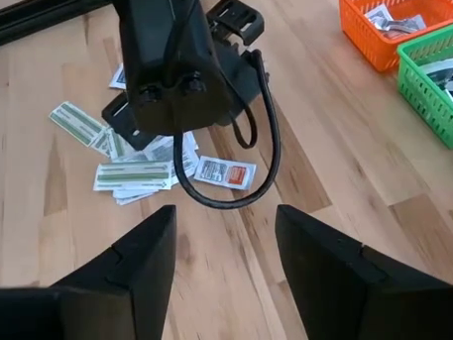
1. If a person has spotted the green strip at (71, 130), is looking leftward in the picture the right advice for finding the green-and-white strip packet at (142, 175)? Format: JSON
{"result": "no"}
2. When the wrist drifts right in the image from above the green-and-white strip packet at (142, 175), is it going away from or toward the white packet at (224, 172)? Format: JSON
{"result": "toward"}
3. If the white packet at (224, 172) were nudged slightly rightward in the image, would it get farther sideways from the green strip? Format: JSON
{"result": "yes"}
